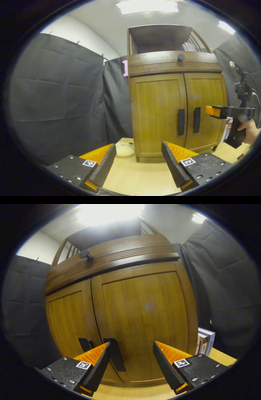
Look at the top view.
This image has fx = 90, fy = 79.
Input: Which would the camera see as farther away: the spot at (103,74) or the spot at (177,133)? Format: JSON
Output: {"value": "spot at (103,74)"}
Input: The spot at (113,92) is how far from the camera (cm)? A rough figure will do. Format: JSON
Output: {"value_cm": 123}
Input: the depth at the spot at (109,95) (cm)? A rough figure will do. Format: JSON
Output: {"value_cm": 125}
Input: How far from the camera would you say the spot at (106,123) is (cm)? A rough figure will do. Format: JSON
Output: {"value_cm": 121}
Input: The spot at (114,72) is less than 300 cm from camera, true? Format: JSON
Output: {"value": true}
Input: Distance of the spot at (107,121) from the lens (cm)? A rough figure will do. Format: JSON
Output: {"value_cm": 120}
